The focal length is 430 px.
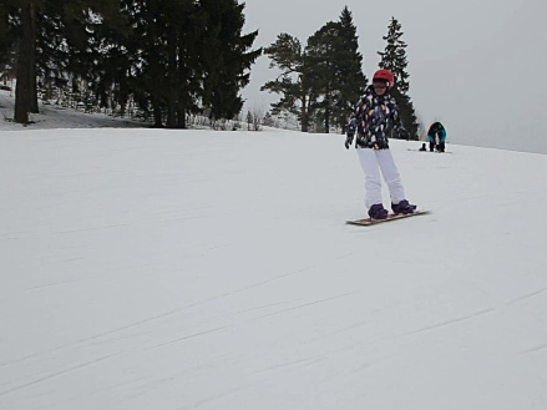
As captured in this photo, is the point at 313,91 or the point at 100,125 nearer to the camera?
the point at 100,125

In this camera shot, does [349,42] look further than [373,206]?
Yes

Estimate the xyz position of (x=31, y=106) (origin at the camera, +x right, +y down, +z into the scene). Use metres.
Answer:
(-12.03, -4.96, 22.95)

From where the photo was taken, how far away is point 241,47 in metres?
26.0

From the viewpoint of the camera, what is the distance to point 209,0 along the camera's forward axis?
24.3 meters

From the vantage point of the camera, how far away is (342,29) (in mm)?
43730

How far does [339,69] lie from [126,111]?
22.0 meters

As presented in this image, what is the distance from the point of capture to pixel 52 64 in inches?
1009

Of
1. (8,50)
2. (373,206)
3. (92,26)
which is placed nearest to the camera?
(373,206)

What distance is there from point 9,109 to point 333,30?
29.7 metres

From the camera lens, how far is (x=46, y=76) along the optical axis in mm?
25723

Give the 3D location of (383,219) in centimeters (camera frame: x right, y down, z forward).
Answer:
(153, 20, 587)

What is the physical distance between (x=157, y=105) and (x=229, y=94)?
408 cm

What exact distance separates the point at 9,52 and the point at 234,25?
46.1ft

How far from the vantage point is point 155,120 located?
84.2 feet

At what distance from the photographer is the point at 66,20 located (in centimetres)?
2038

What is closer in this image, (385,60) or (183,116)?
(183,116)

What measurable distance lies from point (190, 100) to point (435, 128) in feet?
45.4

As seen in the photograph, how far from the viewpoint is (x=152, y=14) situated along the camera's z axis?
76.4 feet

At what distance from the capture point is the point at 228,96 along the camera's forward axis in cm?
2541

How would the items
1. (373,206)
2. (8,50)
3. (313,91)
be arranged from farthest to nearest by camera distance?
(313,91), (8,50), (373,206)

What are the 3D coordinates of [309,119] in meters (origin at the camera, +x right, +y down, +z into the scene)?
(3.56, -8.29, 41.33)

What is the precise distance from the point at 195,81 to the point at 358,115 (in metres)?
19.6
